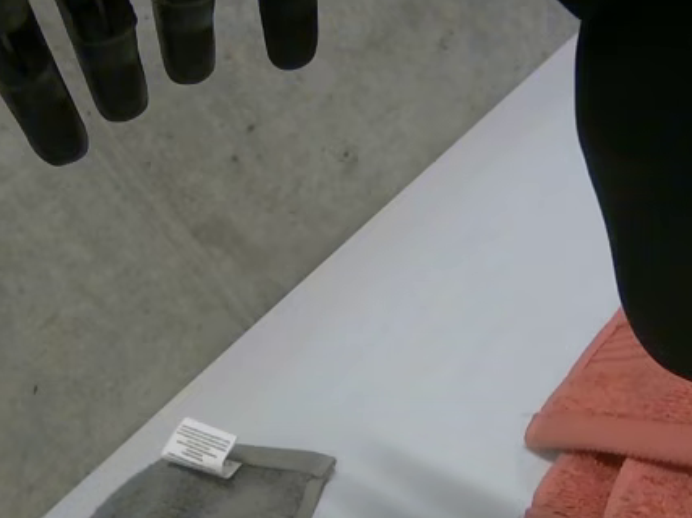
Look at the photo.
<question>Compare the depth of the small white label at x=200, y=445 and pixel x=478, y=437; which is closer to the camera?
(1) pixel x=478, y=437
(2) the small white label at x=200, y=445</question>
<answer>1</answer>
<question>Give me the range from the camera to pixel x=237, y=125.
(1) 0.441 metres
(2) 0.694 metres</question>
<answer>2</answer>
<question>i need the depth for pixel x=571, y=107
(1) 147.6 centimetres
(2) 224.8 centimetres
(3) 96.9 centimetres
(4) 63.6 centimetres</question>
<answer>4</answer>
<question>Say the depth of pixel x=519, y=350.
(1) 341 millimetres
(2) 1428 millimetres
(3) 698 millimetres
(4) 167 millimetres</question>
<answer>1</answer>
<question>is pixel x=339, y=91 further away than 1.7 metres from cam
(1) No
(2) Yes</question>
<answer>1</answer>
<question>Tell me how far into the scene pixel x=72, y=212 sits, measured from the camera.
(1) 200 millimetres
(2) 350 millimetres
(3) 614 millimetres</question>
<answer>3</answer>
